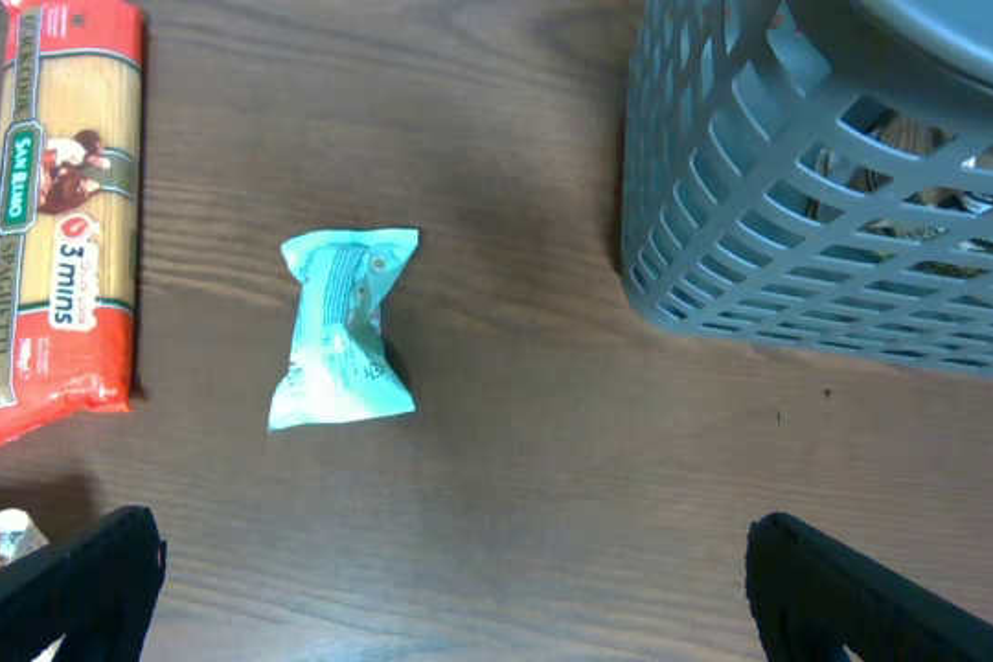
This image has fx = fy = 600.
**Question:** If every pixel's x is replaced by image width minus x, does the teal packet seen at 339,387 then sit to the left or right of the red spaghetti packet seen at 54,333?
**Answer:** Left

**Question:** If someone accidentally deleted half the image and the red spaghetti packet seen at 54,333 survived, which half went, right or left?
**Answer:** Right

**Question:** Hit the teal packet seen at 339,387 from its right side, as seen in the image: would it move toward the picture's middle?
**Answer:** No

